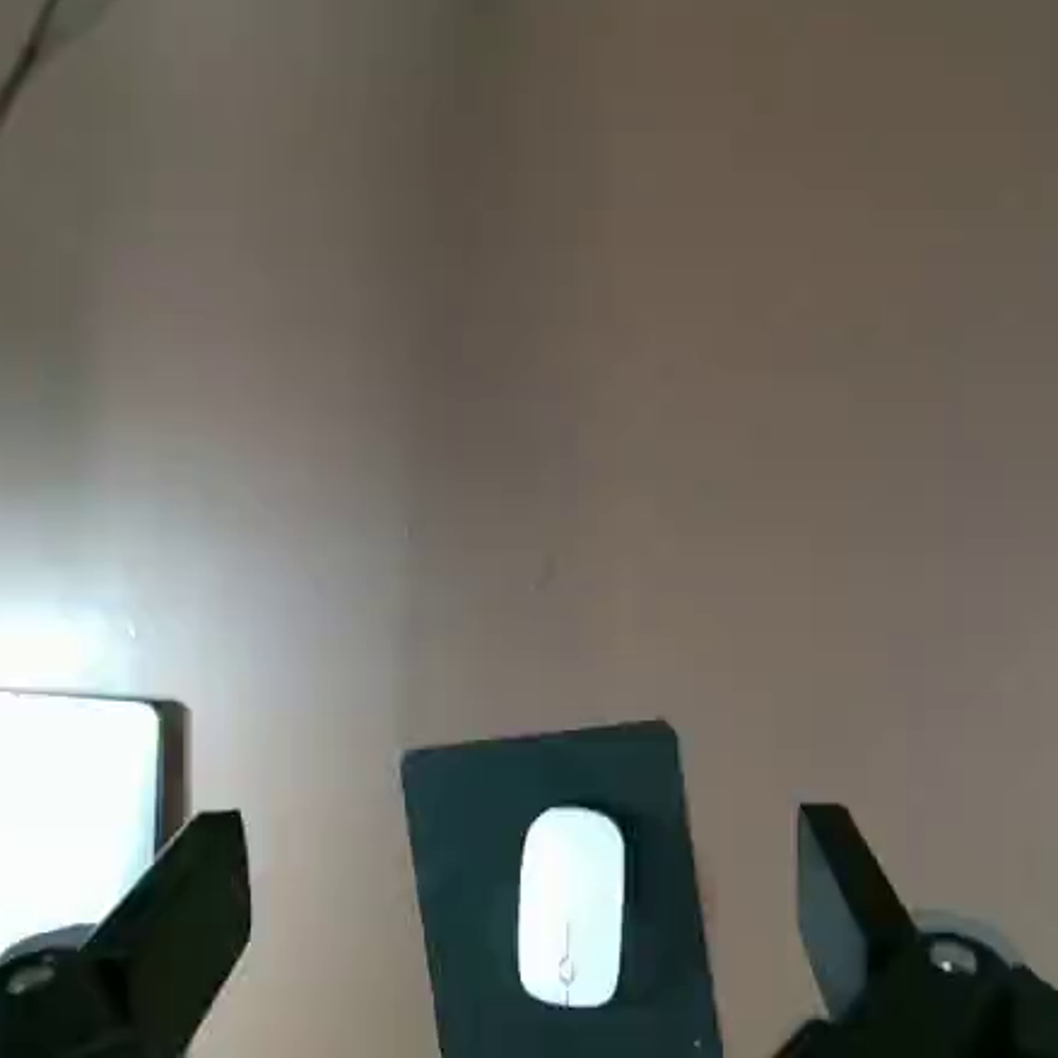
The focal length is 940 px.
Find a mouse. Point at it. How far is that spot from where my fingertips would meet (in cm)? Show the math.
Where the fingertips would meet: at (530, 810), depth ~ 15.6 cm
Mouse: at (572, 902), depth ~ 51.6 cm
Ahead = object depth - fingertip depth = 51.6 - 15.6 = 36.0 cm
Right of the fingertips ~ 0.3 cm
Down from the fingertips ~ 17.8 cm
Total distance = sqrt(ahead**2 + right**2 + down**2) = sqrt(36.0**2 + 0.3**2 + 17.8**2) = 40.2 cm
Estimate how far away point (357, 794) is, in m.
0.557
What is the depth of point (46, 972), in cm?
9.5
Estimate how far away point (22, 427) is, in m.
0.585
